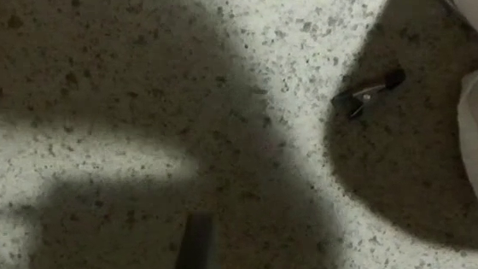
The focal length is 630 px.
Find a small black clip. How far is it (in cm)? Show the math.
Pixel: (358, 96)
Edges: (347, 106), (395, 68)
Size in the image = sqrt((395 - 347)**2 + (106 - 68)**2) = 61 px
True size ~ 4.6 cm
Distance from the camera = focal length * true size / size in the image = 630 * 4.6 / 61 = 47.5 cm
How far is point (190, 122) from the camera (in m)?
0.509
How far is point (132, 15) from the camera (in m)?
0.478
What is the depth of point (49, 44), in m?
0.492
